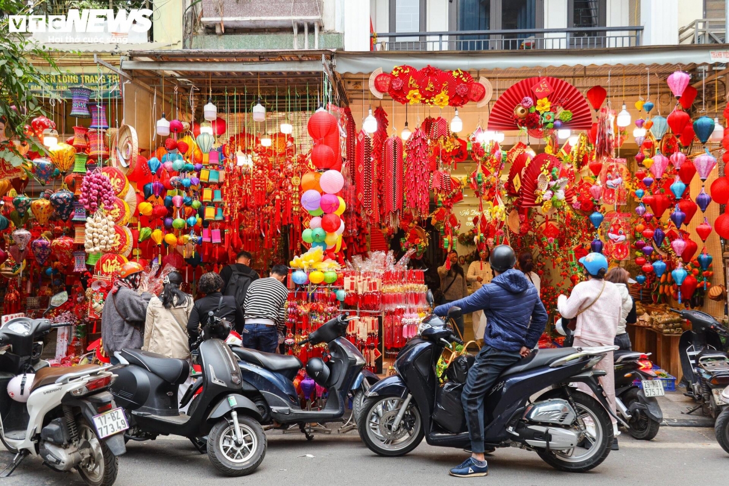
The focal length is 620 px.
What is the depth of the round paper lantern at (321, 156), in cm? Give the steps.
Opposite edges: (310, 156), (336, 156)
Real size ≈ 27.9 cm
Apparent size = 336 - 310 = 26 px
Depth = focal length * real size / apparent size = 620 * 27.9 / 26 = 665.3 cm
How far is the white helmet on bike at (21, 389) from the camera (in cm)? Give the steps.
Opposite edges: (21, 373), (21, 402)
Real size ≈ 20.9 cm
Apparent size = 402 - 373 = 29 px
Depth = focal length * real size / apparent size = 620 * 20.9 / 29 = 446.8 cm
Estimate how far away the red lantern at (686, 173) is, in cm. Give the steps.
Opposite edges: (692, 162), (681, 180)
Real size ≈ 25.5 cm
Apparent size = sqrt((692 - 681)^2 + (180 - 162)^2) = 21 px
Depth = focal length * real size / apparent size = 620 * 25.5 / 21 = 752.9 cm
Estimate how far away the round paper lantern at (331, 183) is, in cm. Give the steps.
Opposite edges: (319, 181), (344, 181)
Real size ≈ 27.0 cm
Apparent size = 344 - 319 = 25 px
Depth = focal length * real size / apparent size = 620 * 27.0 / 25 = 669.6 cm
